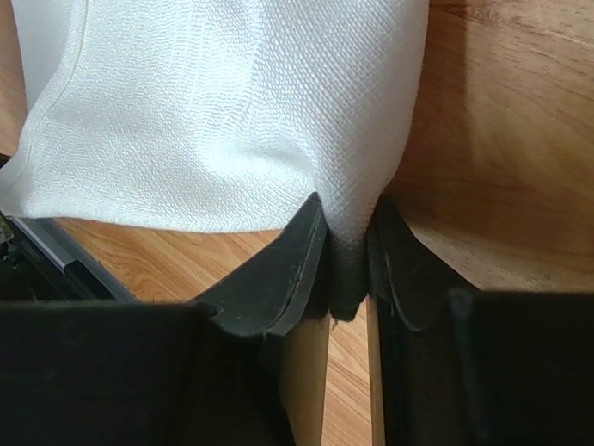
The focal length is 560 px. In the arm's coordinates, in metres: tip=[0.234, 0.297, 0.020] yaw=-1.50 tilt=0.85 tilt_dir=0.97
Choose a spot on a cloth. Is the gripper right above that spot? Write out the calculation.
Cloth: at (219, 29)
Going straight down, the gripper lands at: (366, 195)
Error right in the image ~ -0.049 m
Error up in the image ~ 0.042 m
Image right, in the arm's axes = (cos(yaw), sin(yaw)) = (cos(-1.50), sin(-1.50)) = (0.071, -0.997)
Image up, in the arm's axes = (-sin(yaw), cos(yaw)) = (0.997, 0.071)
Move = error right * image right + error up * image up = -0.049 * (0.071, -0.997) + 0.042 * (0.997, 0.071) = (0.038, 0.052) m
Target = tip + move = (0.234, 0.297) + (0.038, 0.052) = (0.272, 0.349) m
Length of the move = sqrt(0.038**2 + 0.052**2) = 0.064 m
Lined up (within 0.02 m)? 0.064 >= 0.02, so no
